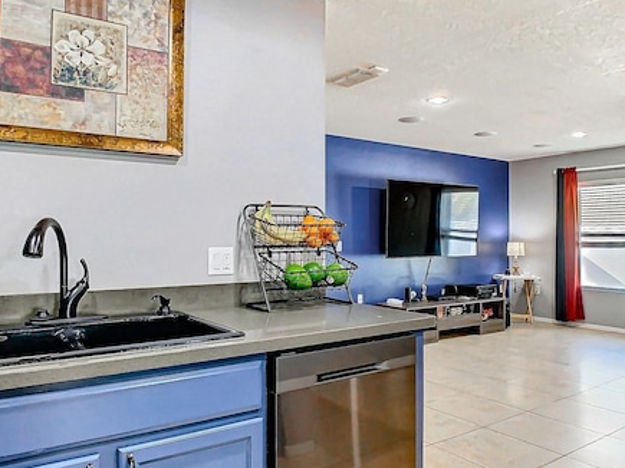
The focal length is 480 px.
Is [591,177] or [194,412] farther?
[591,177]

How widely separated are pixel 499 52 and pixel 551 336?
4429 millimetres

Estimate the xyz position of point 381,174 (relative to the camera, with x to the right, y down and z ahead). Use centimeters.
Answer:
(85, -75, 626)

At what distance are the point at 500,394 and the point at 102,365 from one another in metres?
3.64

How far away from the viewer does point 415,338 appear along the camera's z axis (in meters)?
1.84

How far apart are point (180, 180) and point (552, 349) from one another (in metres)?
5.15

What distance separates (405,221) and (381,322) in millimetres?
4600

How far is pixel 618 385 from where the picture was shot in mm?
4308

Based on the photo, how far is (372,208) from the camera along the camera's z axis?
20.2ft

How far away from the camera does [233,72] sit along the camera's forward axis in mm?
2064

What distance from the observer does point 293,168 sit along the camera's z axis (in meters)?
2.25

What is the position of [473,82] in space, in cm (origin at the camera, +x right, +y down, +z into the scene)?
(119, -114, 380)

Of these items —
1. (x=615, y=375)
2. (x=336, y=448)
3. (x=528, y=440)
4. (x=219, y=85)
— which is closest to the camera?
(x=336, y=448)

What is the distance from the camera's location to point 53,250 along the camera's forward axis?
1653mm

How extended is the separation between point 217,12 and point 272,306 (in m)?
1.27

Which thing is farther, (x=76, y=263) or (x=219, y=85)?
(x=219, y=85)

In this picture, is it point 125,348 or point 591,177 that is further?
point 591,177

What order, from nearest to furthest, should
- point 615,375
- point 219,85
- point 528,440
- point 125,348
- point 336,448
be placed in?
point 125,348, point 336,448, point 219,85, point 528,440, point 615,375

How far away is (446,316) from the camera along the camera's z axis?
20.6ft

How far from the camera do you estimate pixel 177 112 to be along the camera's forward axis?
1.89 m

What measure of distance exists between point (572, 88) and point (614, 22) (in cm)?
128

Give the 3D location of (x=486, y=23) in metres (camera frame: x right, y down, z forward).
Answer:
(0.93, -1.14, 2.76)

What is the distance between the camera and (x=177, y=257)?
1.92 meters
